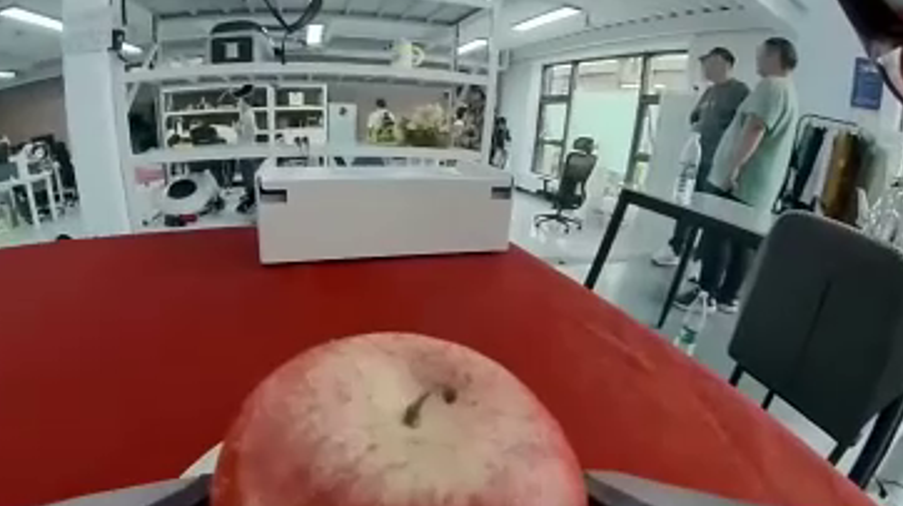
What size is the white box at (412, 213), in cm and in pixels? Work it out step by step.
Physical size ≈ 24.1 cm
Endpoints: (258, 213), (510, 213)
Size in pixels = 510 - 258 = 252 px
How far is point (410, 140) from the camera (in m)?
2.062
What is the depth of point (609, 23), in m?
4.363
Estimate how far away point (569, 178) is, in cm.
447.2
